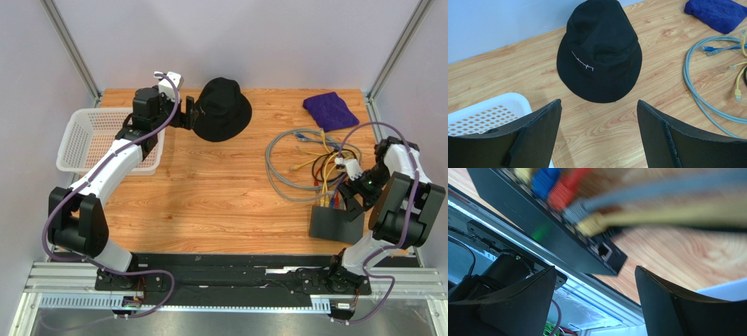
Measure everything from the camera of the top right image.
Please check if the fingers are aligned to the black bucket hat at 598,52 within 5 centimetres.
No.
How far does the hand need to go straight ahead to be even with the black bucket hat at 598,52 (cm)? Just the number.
16.5
